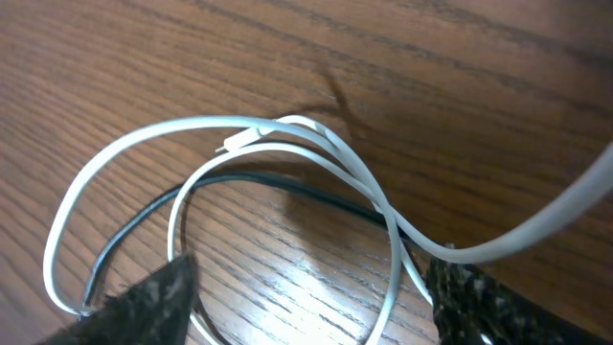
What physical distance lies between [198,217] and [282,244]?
44mm

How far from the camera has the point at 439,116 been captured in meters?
0.110

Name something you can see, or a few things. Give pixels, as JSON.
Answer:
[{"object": "black cable", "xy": [286, 187]}]

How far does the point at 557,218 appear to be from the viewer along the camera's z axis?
0.317 feet

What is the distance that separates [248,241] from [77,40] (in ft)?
0.514

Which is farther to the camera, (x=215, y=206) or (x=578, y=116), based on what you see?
(x=215, y=206)

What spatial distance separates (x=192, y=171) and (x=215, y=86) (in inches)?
1.61

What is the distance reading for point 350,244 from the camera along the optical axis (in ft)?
0.396

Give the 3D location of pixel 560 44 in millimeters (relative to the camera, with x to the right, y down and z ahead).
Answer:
(82, -40, 98)

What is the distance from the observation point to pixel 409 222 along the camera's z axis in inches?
4.45

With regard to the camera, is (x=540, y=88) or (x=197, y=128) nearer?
(x=540, y=88)

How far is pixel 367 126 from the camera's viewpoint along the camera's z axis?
0.119m

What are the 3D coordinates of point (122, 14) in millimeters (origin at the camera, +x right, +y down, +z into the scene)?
(-98, -84, 166)

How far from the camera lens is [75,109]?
0.583 feet

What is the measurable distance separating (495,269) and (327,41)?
0.104 m

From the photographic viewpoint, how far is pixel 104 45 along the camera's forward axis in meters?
0.170

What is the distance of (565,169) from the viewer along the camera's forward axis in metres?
0.097

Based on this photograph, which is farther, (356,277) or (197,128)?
(197,128)
